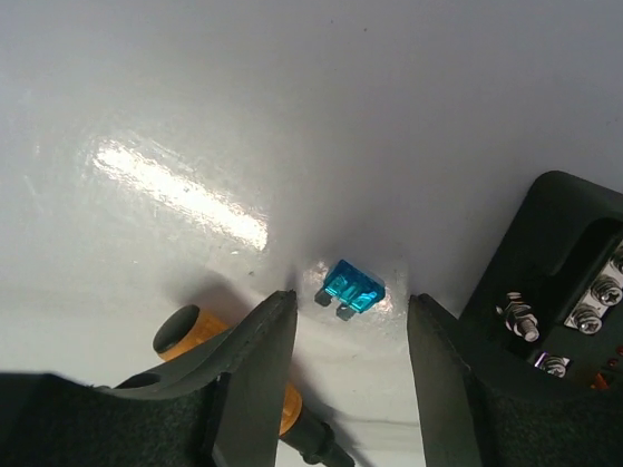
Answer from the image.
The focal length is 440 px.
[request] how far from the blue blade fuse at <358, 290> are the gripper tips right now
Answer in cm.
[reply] ~0.9 centimeters
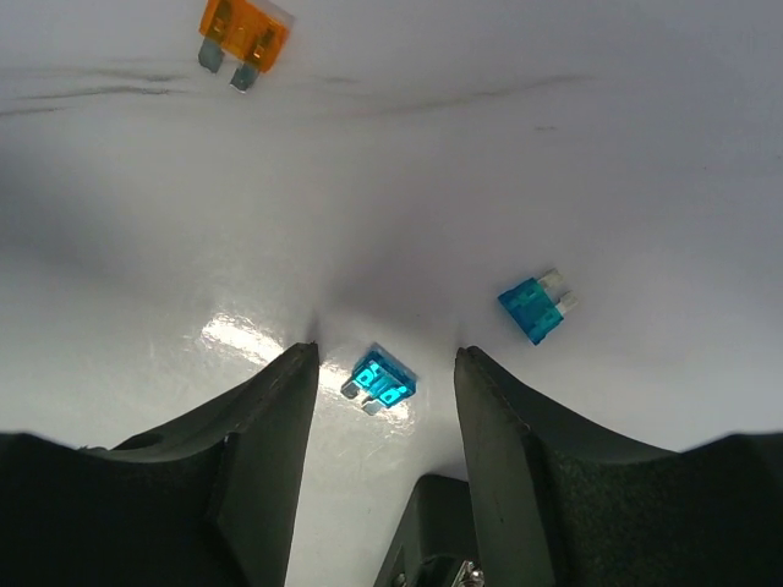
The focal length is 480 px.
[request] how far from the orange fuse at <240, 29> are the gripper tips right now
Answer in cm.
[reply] ~9.4 centimeters
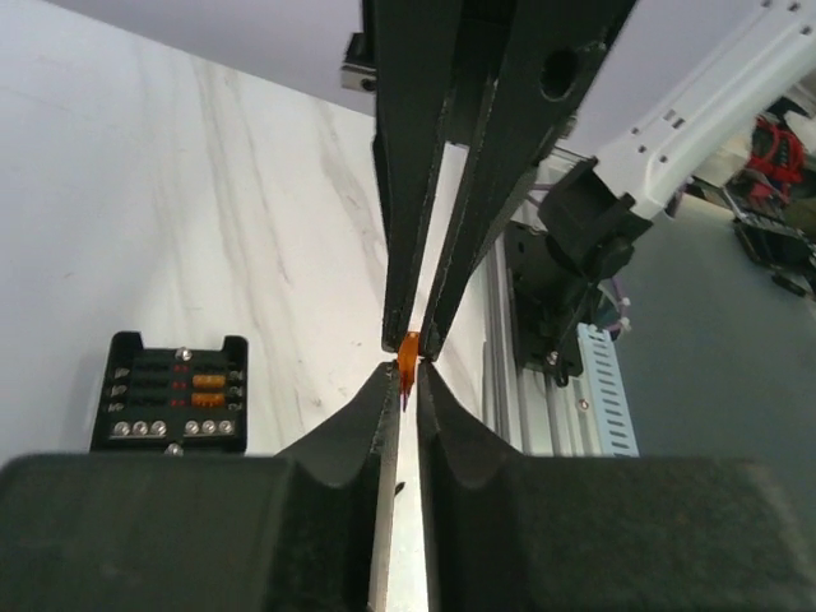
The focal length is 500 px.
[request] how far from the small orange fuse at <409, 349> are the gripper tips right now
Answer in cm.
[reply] ~1.2 centimeters
